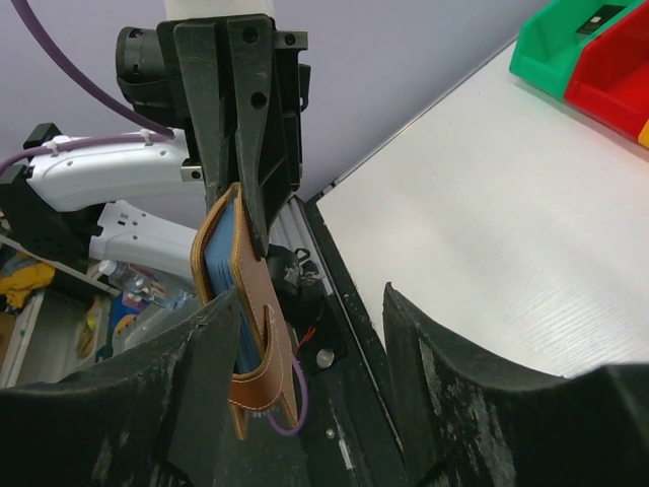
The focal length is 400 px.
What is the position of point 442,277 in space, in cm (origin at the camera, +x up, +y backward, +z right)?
(-4.2, -53.0, 15.4)

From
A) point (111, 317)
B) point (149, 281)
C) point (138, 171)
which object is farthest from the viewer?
point (111, 317)

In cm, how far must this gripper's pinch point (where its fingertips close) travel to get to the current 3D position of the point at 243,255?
3.4

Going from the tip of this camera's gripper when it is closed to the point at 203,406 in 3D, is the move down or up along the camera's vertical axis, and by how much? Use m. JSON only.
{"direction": "down", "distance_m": 0.021}

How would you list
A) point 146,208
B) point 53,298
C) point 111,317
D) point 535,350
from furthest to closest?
1. point 53,298
2. point 111,317
3. point 146,208
4. point 535,350

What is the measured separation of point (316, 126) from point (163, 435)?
0.718m

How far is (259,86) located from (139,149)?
20.5 centimetres

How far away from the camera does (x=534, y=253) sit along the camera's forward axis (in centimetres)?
47.1

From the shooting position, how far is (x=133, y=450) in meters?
0.065

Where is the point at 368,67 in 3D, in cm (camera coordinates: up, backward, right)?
(31.4, -69.9, 7.3)

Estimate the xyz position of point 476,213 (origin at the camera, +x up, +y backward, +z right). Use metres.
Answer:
(0.044, -0.549, 0.206)

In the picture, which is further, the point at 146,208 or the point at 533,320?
the point at 146,208

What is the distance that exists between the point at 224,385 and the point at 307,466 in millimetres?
452

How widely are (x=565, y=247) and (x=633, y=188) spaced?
0.097m

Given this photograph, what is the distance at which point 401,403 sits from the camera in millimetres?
113

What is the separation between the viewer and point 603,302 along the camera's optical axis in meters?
0.402

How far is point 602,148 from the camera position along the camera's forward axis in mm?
487

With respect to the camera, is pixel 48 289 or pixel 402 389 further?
pixel 48 289

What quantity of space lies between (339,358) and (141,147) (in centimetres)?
36.7

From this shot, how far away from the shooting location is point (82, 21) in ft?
1.766

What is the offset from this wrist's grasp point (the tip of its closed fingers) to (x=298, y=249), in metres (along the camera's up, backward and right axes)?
(0.013, -0.582, -0.046)

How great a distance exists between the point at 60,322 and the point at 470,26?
113.54 inches

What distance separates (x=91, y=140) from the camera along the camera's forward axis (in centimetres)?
37.0

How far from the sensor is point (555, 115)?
0.554 m

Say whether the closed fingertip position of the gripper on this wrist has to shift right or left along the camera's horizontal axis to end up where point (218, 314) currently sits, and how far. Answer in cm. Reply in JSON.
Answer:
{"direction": "left", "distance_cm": 2.6}

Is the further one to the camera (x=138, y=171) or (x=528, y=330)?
(x=528, y=330)

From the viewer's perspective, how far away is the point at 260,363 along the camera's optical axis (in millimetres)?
162
